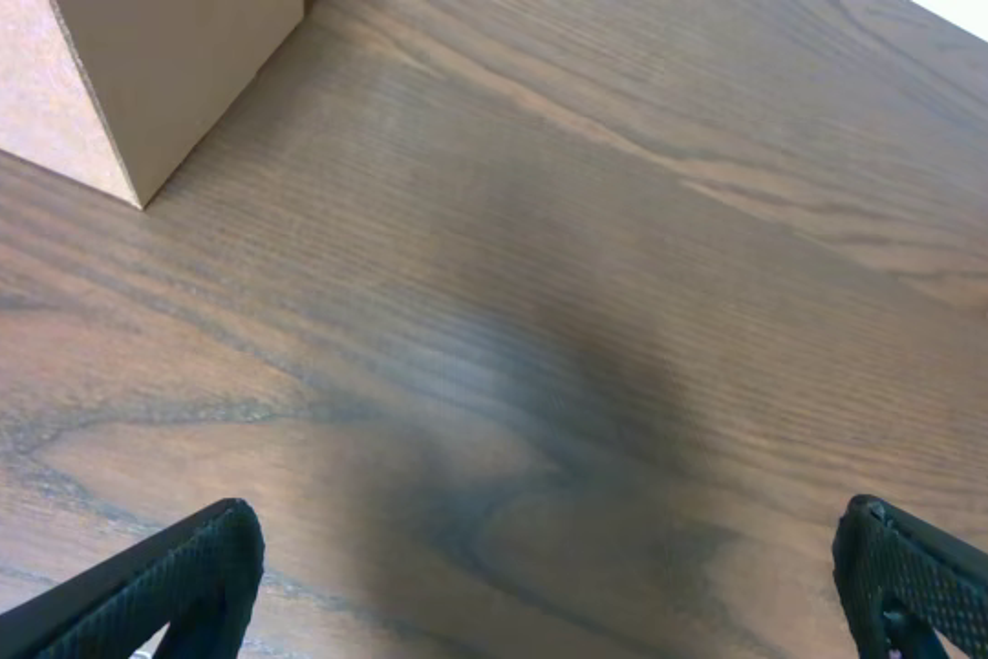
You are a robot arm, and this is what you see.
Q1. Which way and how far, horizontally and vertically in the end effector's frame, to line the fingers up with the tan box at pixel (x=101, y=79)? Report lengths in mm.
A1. 134 mm left; 65 mm up

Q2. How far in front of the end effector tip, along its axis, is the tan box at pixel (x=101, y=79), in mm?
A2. around 120 mm

